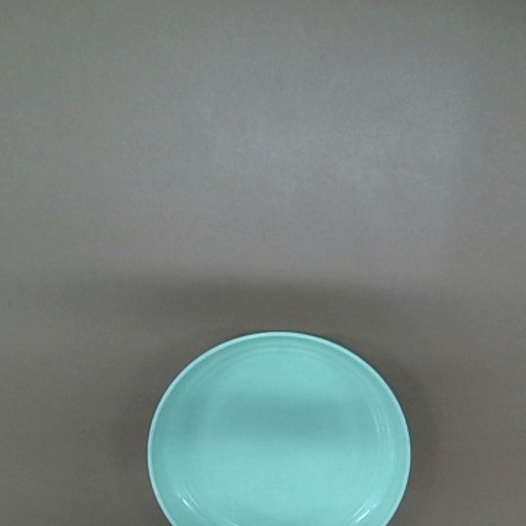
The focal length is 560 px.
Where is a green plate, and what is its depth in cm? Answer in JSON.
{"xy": [281, 452], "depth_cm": 44.5}
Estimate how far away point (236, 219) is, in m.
0.410
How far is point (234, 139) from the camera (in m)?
0.398
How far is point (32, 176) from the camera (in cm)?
40.1
